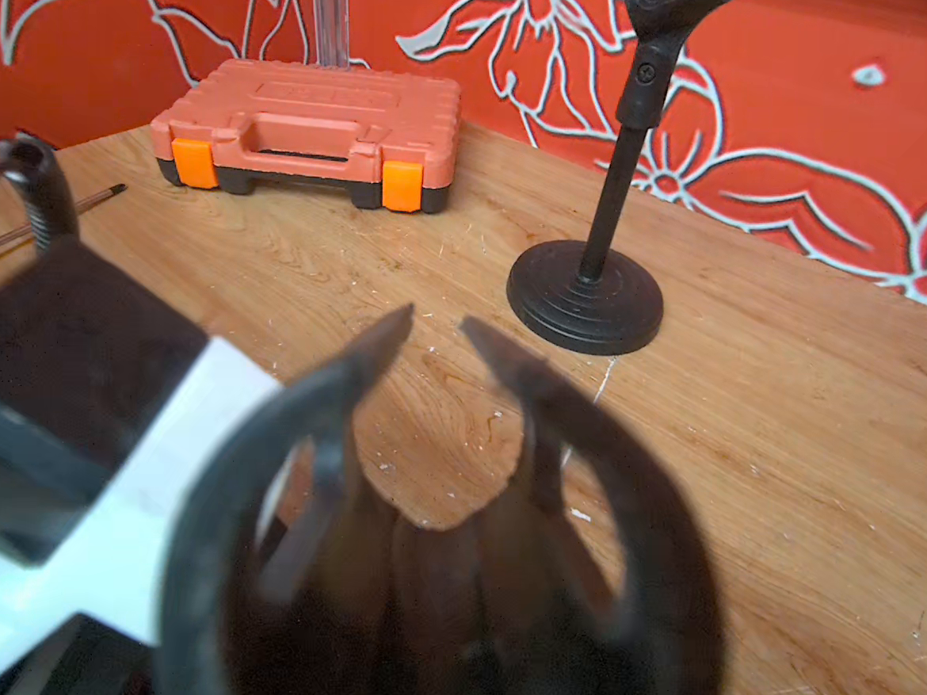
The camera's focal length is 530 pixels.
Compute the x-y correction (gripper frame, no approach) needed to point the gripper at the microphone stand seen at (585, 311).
right 10.8 centimeters, down 7.5 centimeters
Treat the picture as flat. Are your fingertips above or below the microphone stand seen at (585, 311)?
below
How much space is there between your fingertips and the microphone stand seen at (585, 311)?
30.3 centimeters
